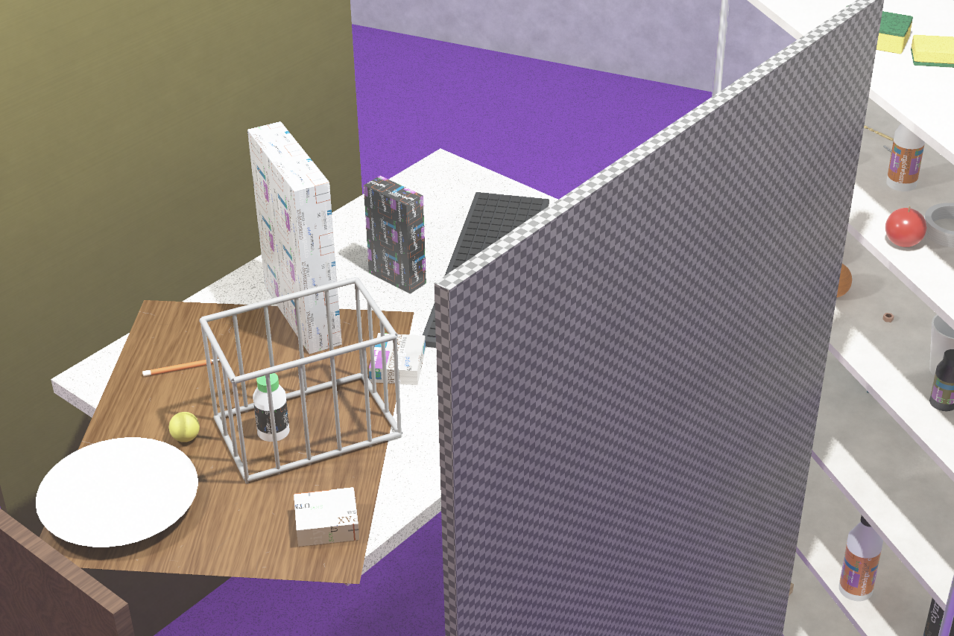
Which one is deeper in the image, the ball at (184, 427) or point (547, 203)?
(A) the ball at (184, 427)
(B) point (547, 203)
B

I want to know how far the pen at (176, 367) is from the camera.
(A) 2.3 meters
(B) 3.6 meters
A

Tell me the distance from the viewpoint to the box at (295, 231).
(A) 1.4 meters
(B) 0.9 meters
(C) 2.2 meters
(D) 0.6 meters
C

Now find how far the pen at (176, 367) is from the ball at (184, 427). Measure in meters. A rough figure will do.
0.2 meters

